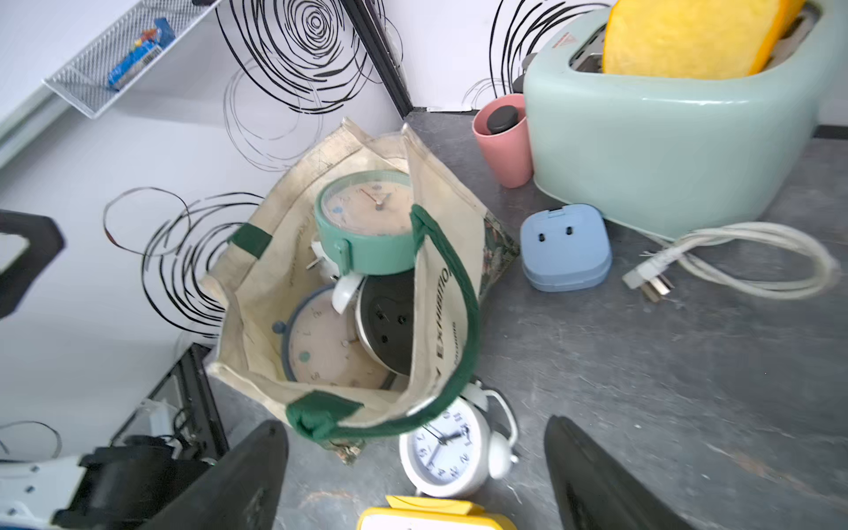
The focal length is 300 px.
Operator: Relative to my gripper, is the mint toaster on the left or the right?
Robot: Right.
Operator: Move the end effector until it points at the pink cup — how far in each direction, sideways and vertical (centimeters)? No need to be exact. Spell it out.
Robot: Right by twelve centimetres / up by four centimetres.
Operator: tool tip to the alarm clock at (452, 451), distance please
I need it in centimeters. No need to be exact. Spell it out.
Robot: Twenty-three centimetres.
